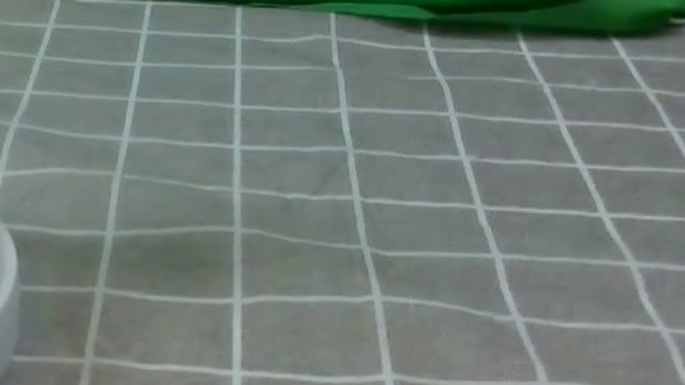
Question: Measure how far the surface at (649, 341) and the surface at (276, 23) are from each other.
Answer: approximately 285 mm

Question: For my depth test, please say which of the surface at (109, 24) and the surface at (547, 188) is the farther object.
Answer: the surface at (109, 24)

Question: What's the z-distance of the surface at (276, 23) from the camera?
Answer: approximately 631 mm

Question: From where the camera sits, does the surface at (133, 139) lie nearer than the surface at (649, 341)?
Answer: no

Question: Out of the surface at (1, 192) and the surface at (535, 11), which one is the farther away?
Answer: the surface at (535, 11)

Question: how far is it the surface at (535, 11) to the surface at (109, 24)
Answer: approximately 220 mm

